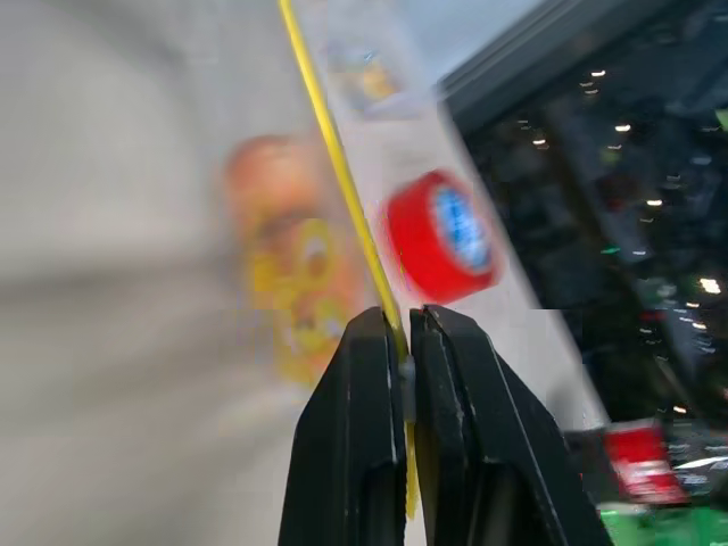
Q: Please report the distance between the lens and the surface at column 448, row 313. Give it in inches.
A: approximately 3.5 in
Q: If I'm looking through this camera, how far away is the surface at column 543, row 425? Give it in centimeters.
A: approximately 6.4 cm
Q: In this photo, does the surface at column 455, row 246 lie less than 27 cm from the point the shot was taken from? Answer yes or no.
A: no
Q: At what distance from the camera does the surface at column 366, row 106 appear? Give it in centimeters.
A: approximately 40.5 cm
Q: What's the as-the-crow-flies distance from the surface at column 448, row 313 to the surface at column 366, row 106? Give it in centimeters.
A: approximately 35.5 cm
